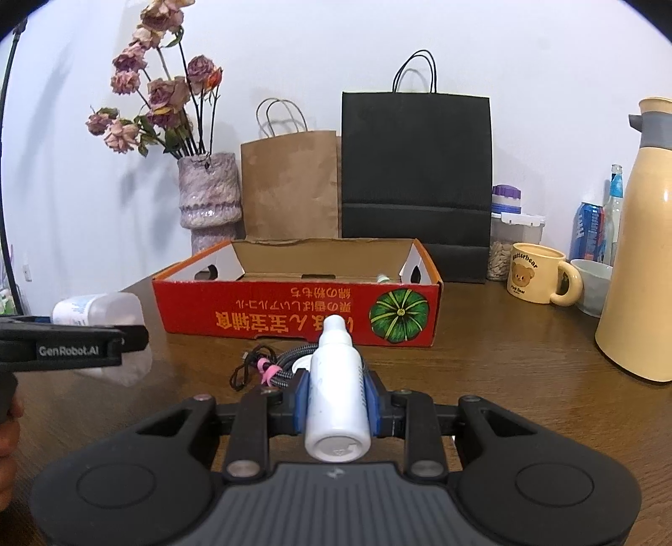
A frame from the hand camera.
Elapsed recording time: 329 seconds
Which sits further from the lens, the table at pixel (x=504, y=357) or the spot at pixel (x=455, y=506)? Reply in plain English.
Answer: Between the spot at pixel (x=455, y=506) and the table at pixel (x=504, y=357), the greater distance from the camera belongs to the table at pixel (x=504, y=357).
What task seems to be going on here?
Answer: Grippers are picking up bottles or containers at the table, perhaps to put them in the open box.
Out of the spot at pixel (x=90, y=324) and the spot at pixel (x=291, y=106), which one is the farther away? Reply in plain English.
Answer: In this photo, of the spot at pixel (x=90, y=324) and the spot at pixel (x=291, y=106), the more distant one is the spot at pixel (x=291, y=106).
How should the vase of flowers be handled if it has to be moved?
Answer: Hold the vase firmly by its body and keep it upright so the flowers don't get knocked or fall out.
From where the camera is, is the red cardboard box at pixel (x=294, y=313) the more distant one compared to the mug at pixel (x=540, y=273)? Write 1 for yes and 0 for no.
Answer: 0
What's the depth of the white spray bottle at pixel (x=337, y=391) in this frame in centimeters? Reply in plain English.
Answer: The white spray bottle at pixel (x=337, y=391) lies at roughly 11.6 cm from the camera.
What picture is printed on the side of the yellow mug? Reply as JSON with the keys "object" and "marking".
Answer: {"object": "yellow mug", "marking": "brown bear face"}
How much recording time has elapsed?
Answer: 329 seconds
